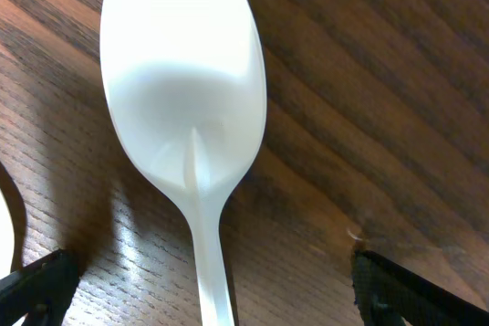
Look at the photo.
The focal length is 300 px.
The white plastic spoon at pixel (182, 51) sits 6.5 centimeters from the gripper's fingertips.
